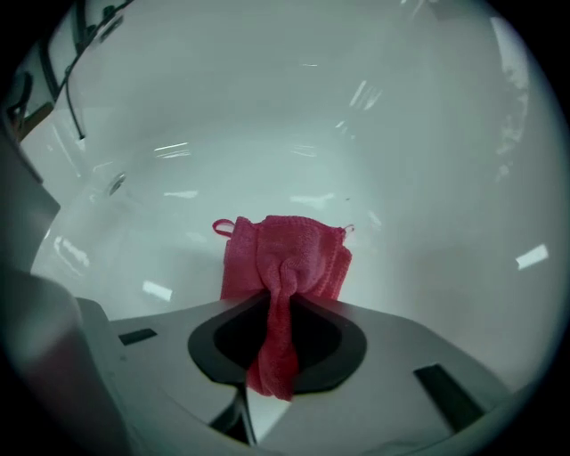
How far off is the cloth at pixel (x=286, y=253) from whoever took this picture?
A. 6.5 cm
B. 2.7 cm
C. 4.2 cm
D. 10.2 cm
D
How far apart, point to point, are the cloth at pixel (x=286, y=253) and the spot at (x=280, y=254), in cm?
0.5 cm
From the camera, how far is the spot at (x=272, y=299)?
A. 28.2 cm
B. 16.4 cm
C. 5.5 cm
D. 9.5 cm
D
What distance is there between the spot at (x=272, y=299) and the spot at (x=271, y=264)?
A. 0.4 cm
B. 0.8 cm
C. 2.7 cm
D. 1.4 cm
C
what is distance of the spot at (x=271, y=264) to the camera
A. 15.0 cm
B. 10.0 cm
B
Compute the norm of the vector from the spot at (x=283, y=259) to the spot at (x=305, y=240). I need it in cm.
2.2 cm
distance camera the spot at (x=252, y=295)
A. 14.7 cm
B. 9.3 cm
B
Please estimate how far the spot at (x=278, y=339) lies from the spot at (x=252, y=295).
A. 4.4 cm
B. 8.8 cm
A
